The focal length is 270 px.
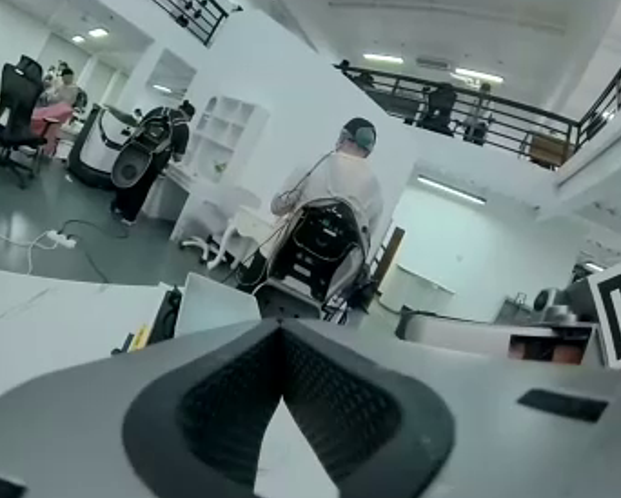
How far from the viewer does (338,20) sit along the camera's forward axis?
5.039m

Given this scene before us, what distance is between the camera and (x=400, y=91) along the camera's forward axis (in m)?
4.091

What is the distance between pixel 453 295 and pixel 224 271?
10.983ft

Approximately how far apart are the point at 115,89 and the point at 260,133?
3.147m

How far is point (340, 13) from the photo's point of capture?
4.803m

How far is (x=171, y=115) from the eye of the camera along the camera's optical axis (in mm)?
2389

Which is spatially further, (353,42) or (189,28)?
(353,42)

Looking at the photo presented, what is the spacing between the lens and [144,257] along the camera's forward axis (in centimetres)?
230.2

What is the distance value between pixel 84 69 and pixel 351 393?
18.968ft

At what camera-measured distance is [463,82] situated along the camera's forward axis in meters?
4.687

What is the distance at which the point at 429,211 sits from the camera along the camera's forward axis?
14.058 feet

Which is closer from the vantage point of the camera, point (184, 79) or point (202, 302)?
point (202, 302)

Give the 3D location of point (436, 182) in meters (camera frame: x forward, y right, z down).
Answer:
(4.088, 2.012, -0.971)

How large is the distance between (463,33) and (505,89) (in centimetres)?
153.1

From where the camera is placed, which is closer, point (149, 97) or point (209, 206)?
point (209, 206)

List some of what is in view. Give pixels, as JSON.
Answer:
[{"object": "table", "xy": [33, 318]}]

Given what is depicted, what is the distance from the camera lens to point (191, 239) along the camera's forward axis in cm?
297.5

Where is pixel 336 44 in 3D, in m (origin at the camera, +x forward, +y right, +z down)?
(5.561, 0.765, -4.998)
